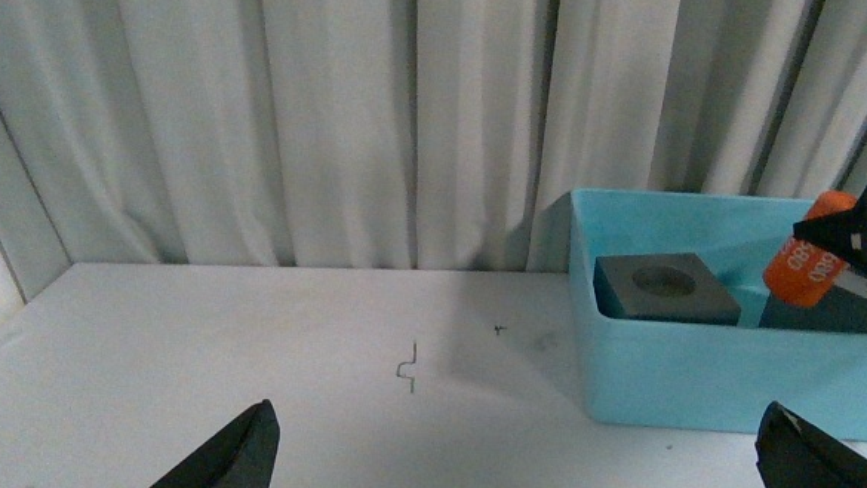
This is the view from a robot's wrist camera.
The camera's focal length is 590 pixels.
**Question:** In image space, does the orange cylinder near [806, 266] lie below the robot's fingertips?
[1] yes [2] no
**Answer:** [2] no

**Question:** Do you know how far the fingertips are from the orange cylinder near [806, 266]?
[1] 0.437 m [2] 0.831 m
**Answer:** [1] 0.437 m

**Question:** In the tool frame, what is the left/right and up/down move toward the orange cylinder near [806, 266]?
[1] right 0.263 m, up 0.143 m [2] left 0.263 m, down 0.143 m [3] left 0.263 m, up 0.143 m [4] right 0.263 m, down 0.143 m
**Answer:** [4] right 0.263 m, down 0.143 m

